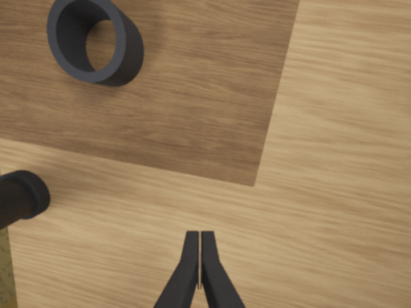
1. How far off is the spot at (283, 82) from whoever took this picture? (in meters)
0.245 meters, roughly.
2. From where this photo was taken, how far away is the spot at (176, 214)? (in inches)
It's about 12.3 inches away.
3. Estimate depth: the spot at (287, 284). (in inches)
Somewhere near 12.6 inches.
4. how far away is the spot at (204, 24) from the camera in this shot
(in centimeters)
23.9 centimeters, roughly.
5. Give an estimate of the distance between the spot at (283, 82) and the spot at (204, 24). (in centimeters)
The distance is about 13.1 centimeters.
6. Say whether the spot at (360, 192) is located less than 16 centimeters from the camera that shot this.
nope
